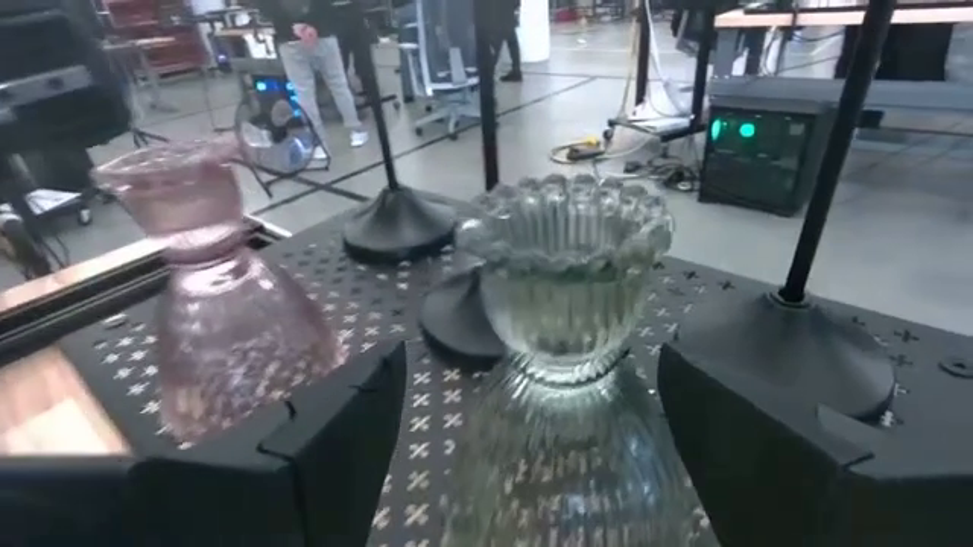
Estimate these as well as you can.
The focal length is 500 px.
Query: If the image were rotated 180 degrees, which side would the pink vase at (x=248, y=344) be on, left or right?
Result: Right
Query: Compared with the left side of the image, does the right side show less or more of the pink vase at (x=248, y=344)?
Result: Less
